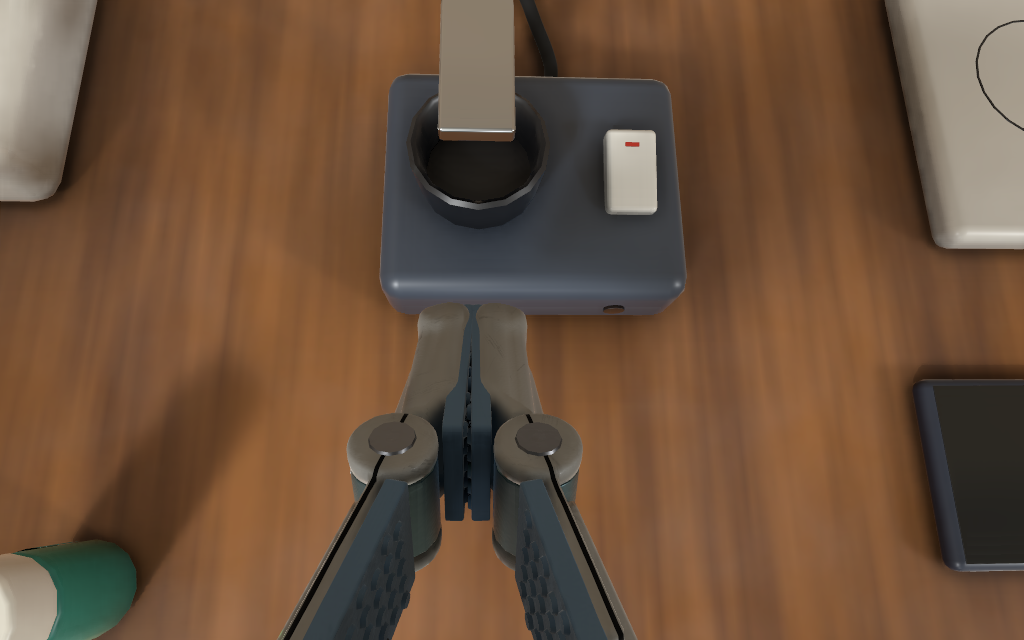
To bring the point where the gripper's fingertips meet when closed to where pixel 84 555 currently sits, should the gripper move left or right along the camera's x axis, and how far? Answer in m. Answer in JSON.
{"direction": "left", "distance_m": 0.126}

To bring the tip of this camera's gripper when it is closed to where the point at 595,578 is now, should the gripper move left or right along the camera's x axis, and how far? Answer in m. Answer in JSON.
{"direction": "right", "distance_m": 0.020}

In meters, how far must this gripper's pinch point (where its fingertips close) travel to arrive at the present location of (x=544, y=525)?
0.05

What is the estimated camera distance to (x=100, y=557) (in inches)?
7.66

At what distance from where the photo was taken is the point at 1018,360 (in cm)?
24.4

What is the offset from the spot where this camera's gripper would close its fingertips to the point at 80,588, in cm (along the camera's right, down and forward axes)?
(-11.9, 6.7, 4.3)

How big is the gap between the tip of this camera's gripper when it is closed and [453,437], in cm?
3.2

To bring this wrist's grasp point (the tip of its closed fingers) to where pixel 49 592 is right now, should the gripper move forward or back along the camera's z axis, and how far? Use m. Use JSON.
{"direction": "forward", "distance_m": 0.030}

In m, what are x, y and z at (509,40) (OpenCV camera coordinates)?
(-0.001, -0.068, 0.145)

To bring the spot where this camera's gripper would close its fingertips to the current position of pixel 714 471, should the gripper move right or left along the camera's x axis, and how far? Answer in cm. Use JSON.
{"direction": "right", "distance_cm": 8.6}

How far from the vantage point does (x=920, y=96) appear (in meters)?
0.26

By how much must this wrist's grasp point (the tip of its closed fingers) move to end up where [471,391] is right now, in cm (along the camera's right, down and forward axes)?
(0.1, 0.0, -2.3)

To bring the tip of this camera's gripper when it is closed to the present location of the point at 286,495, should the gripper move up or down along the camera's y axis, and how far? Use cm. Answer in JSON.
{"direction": "down", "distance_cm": 5.0}

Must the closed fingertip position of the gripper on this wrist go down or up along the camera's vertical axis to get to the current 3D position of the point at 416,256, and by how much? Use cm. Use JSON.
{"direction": "up", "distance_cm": 3.5}

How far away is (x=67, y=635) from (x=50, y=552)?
0.080 feet

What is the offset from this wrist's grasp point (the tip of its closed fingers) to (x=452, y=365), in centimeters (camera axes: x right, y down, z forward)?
(-0.3, -0.4, -1.8)

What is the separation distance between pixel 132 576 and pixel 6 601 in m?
0.05

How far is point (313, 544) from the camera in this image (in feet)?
0.70

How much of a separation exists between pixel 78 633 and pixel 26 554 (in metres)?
0.03

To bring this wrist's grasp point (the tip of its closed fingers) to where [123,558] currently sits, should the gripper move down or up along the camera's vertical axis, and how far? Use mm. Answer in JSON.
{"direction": "down", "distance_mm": 68}
